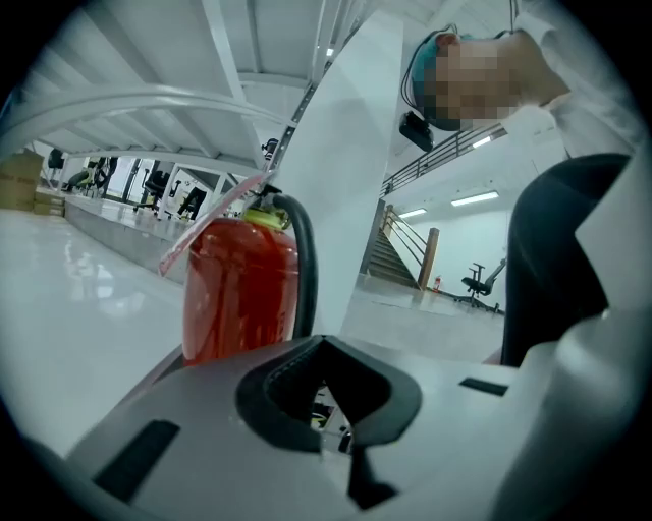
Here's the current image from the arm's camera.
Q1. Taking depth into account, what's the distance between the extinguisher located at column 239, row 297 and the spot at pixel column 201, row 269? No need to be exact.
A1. 4 cm.

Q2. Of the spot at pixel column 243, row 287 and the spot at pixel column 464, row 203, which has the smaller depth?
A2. The spot at pixel column 243, row 287.

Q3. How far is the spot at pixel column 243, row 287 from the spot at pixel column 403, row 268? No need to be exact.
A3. 347 cm.

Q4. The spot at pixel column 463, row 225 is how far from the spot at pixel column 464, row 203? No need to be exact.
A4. 56 cm.

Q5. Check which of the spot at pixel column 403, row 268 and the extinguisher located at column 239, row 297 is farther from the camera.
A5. The spot at pixel column 403, row 268.

